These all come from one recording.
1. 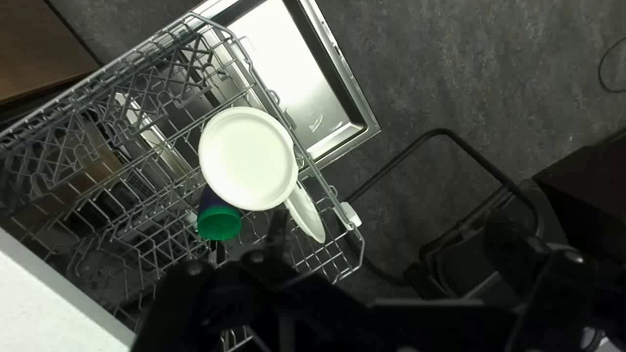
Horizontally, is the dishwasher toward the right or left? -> Left.
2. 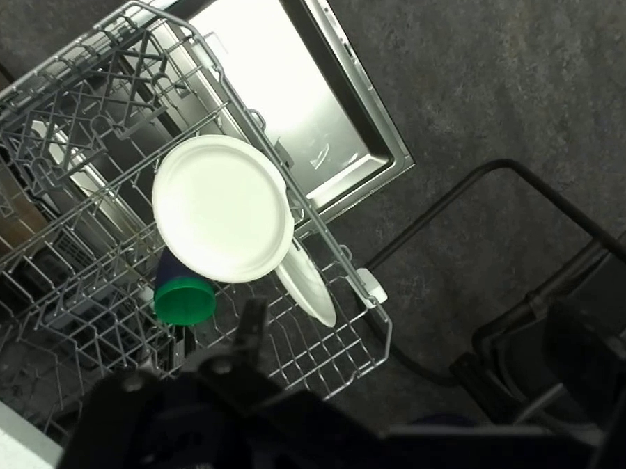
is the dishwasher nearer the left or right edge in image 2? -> Left.
